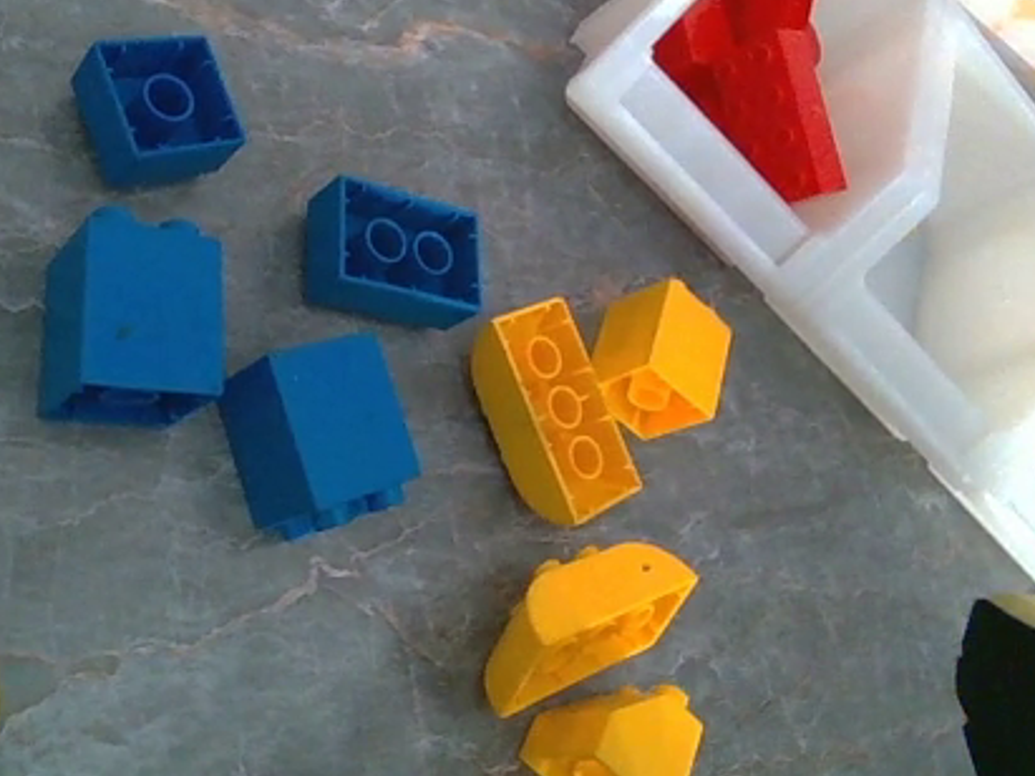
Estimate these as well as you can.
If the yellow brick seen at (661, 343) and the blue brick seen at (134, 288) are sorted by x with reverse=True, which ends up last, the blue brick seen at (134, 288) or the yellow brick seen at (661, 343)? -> the blue brick
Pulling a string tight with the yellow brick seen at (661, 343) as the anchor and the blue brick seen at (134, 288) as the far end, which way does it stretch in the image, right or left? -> left
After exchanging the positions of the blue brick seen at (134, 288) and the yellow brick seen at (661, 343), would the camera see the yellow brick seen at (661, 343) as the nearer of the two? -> yes
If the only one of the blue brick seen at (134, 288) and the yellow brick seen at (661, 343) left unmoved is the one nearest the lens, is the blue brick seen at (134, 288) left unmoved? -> yes
